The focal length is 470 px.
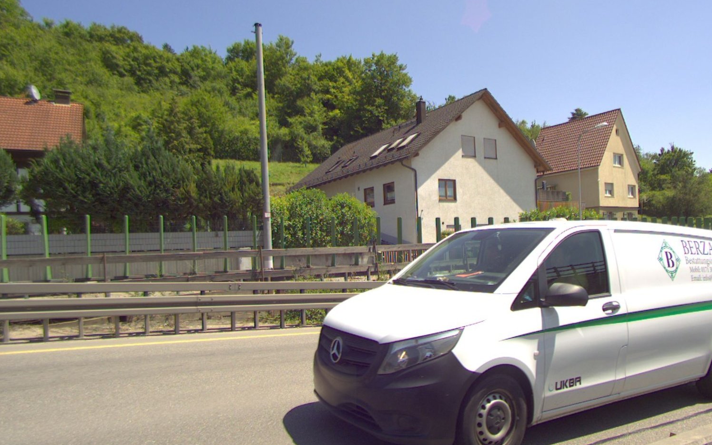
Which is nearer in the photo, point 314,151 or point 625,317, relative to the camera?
point 625,317

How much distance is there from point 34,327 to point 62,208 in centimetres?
915

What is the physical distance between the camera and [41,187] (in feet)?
51.2

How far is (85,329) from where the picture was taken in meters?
8.34

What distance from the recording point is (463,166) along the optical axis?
29879 mm

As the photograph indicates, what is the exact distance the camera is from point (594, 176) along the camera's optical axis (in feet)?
133

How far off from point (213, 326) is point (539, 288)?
265 inches

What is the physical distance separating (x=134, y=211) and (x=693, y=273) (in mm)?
16193

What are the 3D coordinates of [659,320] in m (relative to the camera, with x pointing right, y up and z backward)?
(2.91, -0.90, -4.33)

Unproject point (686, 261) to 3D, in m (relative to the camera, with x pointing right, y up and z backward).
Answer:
(3.47, -0.40, -4.77)

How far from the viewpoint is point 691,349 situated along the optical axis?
15.1ft

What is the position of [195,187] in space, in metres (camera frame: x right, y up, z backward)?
(-6.00, 1.24, -17.97)

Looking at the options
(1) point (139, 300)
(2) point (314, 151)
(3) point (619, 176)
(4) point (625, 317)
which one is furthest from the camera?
(2) point (314, 151)

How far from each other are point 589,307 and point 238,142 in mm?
53988

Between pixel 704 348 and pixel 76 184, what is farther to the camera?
pixel 76 184

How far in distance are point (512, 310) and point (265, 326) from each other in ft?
21.3

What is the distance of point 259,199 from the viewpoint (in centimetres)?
1872

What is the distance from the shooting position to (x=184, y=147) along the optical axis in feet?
93.7

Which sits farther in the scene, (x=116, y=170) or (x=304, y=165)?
(x=304, y=165)

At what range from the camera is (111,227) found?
1680 centimetres

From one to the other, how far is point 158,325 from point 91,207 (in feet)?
29.0

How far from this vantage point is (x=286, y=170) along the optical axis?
2015 inches

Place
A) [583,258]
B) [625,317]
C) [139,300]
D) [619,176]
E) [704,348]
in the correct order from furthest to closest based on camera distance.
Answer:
[619,176] > [139,300] > [583,258] > [704,348] > [625,317]
